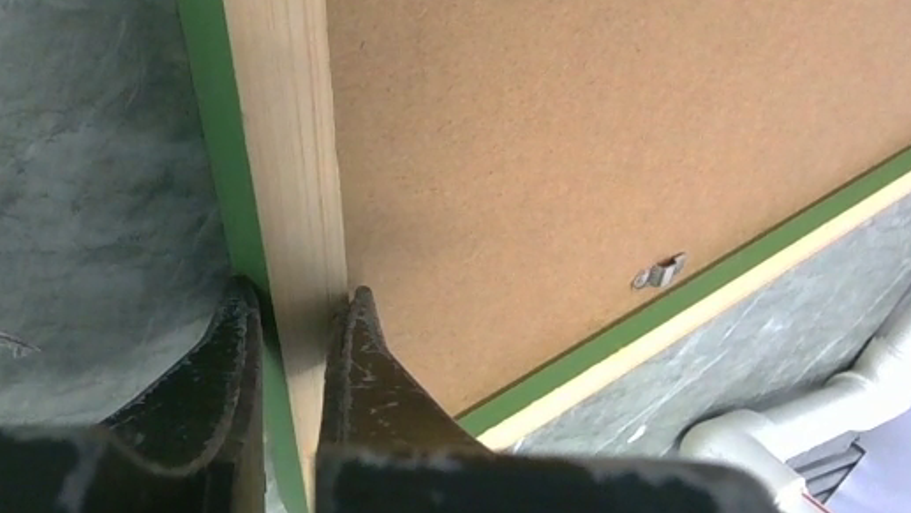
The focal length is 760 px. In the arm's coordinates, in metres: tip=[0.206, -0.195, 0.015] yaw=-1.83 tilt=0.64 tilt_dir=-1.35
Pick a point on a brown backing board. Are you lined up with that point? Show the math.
Brown backing board: at (691, 11)
Going straight down, the gripper lands at: (290, 273)
Error right in the picture ≈ 0.102 m
Error up in the picture ≈ 0.038 m
Picture right, in the arm's axes = (cos(yaw), sin(yaw)) = (cos(-1.83), sin(-1.83)) = (-0.256, -0.967)
Picture up, in the arm's axes = (-sin(yaw), cos(yaw)) = (0.967, -0.256)
Move = error right · picture right + error up · picture up = 0.102 · (-0.256, -0.967) + 0.038 · (0.967, -0.256) = (0.011, -0.108) m
Goal = tip + move = (0.206, -0.195) + (0.011, -0.108) = (0.217, -0.303) m
Length of the move = √(0.011² + (-0.108)²) = 0.109 m
Lined up (within 0.02 m)? 0.109 ≥ 0.02, so no
